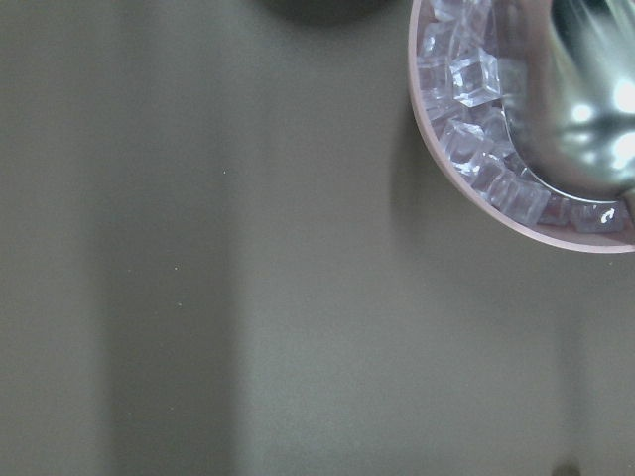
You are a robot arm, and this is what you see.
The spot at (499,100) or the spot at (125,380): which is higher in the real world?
the spot at (499,100)
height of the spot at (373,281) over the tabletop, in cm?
around 0.0 centimetres
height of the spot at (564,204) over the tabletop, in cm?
around 6.8 centimetres
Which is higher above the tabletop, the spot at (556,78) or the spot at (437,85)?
the spot at (556,78)
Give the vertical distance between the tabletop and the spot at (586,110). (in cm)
around 9.4 centimetres
